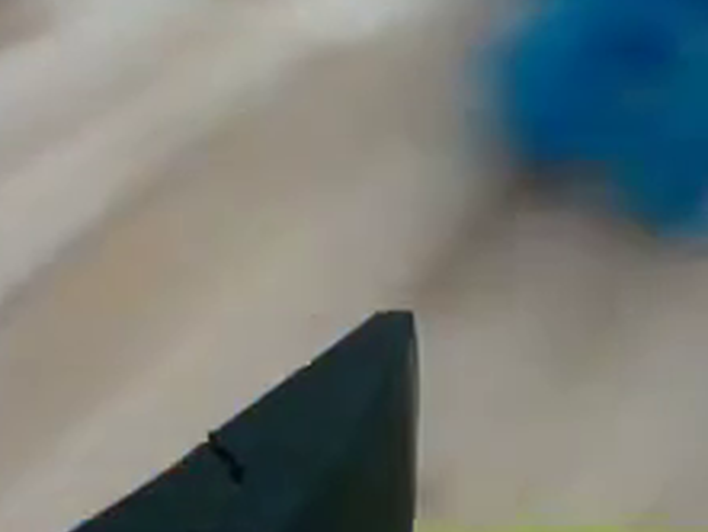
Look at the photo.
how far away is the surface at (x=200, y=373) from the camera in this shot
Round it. 33 centimeters
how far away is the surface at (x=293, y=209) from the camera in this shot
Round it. 38 centimeters
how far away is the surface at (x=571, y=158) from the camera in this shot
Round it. 40 centimeters
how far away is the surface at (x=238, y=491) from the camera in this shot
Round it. 7 centimeters
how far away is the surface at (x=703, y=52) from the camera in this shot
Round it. 36 centimeters
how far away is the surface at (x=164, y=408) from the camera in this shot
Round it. 32 centimeters
